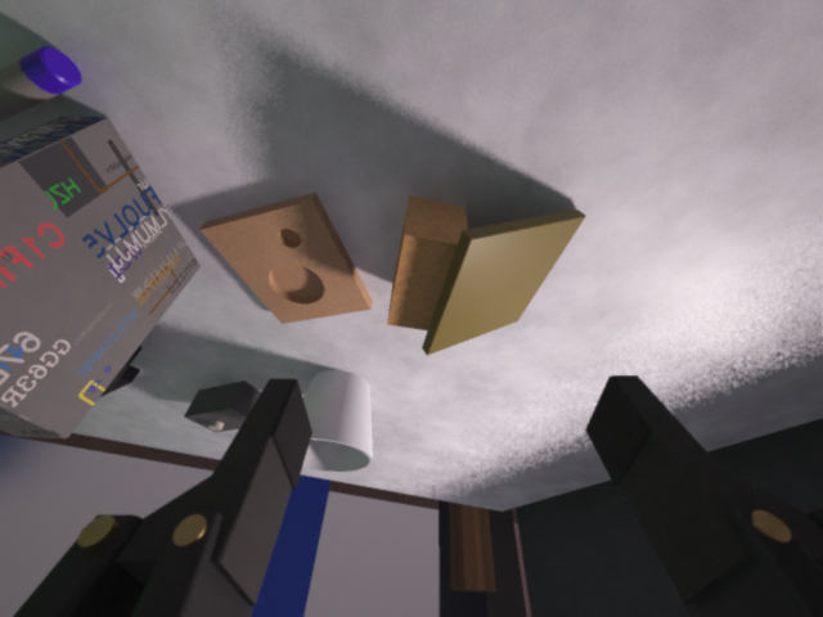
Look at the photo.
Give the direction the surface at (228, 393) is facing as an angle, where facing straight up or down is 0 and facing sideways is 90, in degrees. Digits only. 90
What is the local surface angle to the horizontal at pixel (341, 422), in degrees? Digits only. 80
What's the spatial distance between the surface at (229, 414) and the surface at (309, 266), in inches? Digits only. 9.0
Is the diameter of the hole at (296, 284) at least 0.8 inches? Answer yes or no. Yes.
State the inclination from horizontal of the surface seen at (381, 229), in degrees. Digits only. 0
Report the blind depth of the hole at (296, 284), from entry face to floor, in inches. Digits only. 0.3
